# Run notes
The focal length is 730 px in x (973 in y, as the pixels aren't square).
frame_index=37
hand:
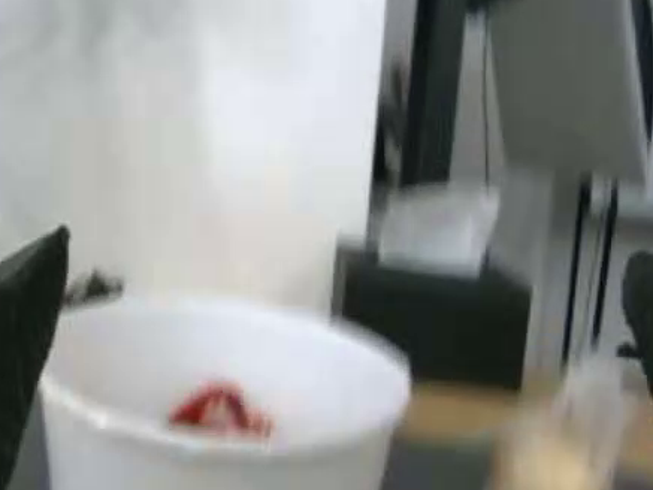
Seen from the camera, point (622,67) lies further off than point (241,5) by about 93 cm.
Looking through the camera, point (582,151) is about 206 cm away.
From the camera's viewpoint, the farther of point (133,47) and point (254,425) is point (133,47).
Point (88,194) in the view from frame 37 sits 96 cm from the camera.
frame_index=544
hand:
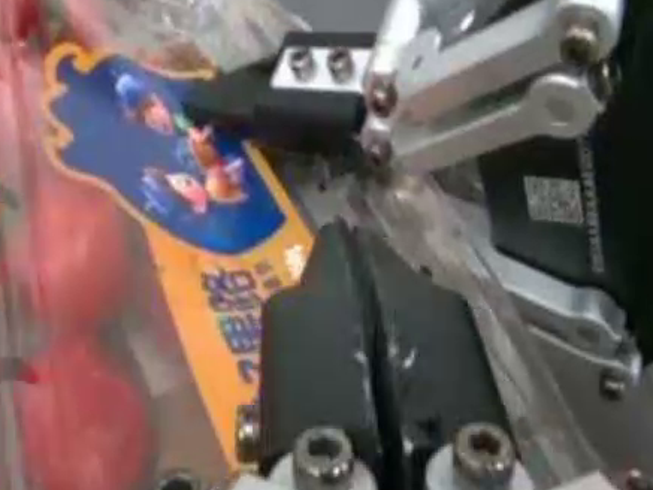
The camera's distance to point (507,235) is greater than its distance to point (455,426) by 5 cm.
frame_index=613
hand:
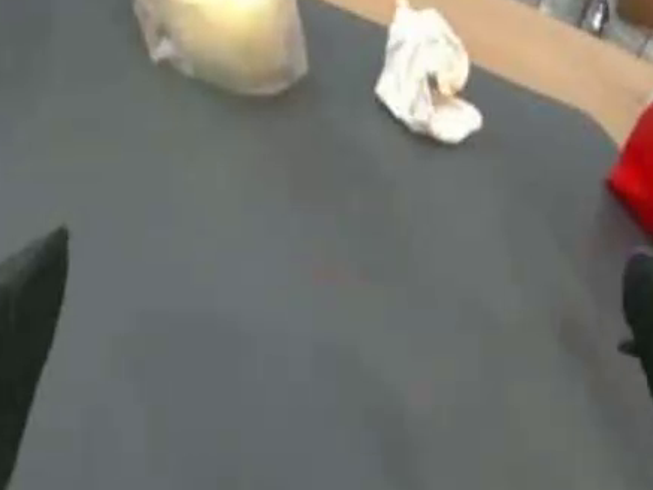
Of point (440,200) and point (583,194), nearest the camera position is point (440,200).
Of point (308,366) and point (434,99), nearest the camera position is point (308,366).
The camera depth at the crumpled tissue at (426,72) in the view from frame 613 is 44 cm.
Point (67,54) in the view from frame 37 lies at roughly 94 cm from the camera.
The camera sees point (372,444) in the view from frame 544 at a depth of 10 cm.
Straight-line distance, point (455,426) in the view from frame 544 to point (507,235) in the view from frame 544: 6 cm.
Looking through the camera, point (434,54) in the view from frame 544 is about 13 cm away.
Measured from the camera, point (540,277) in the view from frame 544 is 16 cm away.
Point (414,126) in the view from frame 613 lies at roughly 43 cm from the camera.
